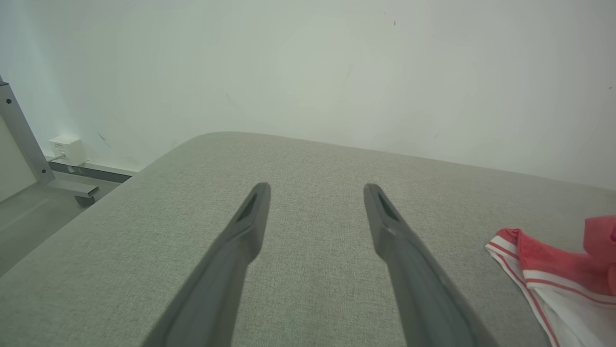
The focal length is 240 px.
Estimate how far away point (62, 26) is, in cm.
60.9
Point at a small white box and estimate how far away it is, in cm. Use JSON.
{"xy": [67, 146], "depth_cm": 77.1}
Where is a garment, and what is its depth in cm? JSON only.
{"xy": [565, 282], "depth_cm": 20.6}
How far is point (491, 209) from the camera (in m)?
0.32
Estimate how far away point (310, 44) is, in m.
0.56
